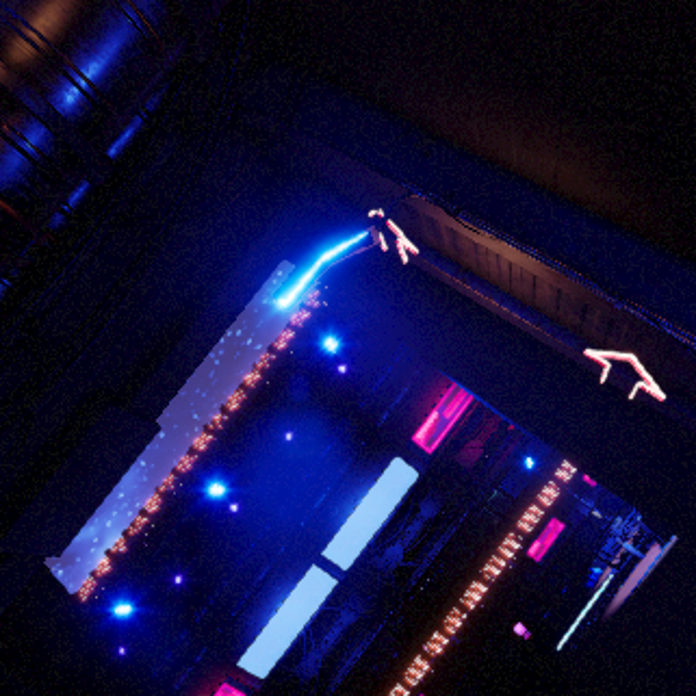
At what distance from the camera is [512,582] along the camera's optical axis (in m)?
37.6

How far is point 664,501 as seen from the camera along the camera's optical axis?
18.1 metres

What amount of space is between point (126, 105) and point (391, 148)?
3697mm

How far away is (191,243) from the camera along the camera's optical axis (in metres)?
11.0

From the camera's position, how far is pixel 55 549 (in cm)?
1192

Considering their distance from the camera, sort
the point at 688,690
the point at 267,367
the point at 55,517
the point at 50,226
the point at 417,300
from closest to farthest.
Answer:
the point at 50,226 < the point at 688,690 < the point at 55,517 < the point at 417,300 < the point at 267,367

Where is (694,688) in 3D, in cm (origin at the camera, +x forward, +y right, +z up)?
(960, 465, -462)

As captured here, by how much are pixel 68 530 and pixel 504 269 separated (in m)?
8.59

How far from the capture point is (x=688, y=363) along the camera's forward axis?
8.19 m

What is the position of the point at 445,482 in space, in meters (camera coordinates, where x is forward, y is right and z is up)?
(27.02, 3.69, -5.25)

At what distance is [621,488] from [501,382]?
13.4ft

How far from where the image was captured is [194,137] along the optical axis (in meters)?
9.80

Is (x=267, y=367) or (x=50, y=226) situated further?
(x=267, y=367)

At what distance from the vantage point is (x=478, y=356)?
17973 millimetres

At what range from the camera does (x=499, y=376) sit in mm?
18222

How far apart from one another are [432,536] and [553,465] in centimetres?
1467

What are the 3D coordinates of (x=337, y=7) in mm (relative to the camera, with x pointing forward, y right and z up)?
(7752, -145, 3728)

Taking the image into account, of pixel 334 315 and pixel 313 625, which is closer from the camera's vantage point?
pixel 313 625

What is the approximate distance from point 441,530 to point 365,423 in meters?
4.93

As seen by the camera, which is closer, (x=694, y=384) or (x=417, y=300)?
(x=694, y=384)

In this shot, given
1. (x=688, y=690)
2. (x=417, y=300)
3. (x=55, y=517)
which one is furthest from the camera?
(x=417, y=300)

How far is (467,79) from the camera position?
7.33 metres

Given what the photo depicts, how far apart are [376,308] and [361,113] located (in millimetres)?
10443
